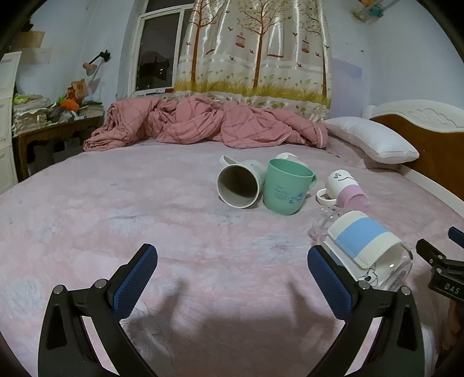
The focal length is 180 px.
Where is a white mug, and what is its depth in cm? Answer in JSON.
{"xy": [240, 181], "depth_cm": 39.0}
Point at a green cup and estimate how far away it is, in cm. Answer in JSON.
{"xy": [289, 179], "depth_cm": 28.7}
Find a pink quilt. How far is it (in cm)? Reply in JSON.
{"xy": [190, 119], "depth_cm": 90.4}
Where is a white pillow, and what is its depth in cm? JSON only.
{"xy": [380, 143], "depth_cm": 59.6}
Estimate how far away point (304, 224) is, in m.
0.277
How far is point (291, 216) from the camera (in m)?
0.303
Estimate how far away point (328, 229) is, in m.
0.180
